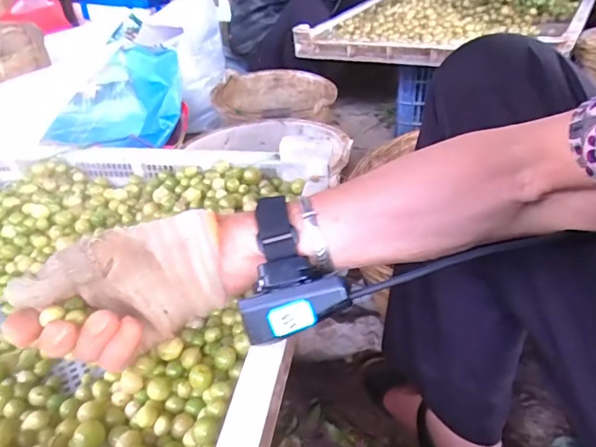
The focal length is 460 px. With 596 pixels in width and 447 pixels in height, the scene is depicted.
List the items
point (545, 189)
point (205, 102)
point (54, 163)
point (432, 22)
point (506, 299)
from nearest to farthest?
point (545, 189) < point (506, 299) < point (54, 163) < point (432, 22) < point (205, 102)

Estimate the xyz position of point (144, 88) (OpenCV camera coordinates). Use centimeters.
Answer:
(-27.1, -23.9, 80.0)

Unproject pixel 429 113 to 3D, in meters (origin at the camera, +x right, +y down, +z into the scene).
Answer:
(0.115, -0.096, 0.402)

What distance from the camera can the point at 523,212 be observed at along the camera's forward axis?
29.9 centimetres

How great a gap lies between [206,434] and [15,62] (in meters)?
1.22

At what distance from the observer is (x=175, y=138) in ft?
2.66

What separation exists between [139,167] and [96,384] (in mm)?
308

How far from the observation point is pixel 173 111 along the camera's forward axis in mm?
770

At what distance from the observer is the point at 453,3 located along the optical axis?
1.20 metres

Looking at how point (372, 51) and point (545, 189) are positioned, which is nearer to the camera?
point (545, 189)

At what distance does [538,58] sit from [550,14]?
40.47 inches

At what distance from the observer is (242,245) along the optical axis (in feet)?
1.03

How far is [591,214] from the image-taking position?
28.1 cm

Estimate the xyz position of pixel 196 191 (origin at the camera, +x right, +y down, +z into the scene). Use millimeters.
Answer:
(-108, -35, 483)

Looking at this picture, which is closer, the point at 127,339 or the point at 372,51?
the point at 127,339

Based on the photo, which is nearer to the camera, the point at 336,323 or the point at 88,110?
the point at 336,323

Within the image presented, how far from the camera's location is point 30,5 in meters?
2.03

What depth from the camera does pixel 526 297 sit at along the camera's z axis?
1.163 ft

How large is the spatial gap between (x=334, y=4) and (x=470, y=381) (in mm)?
1137

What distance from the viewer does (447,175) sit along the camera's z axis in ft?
0.96

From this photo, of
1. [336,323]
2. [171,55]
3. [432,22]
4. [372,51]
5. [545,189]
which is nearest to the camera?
[545,189]

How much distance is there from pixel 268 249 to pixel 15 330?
0.16m

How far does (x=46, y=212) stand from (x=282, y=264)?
13.27 inches
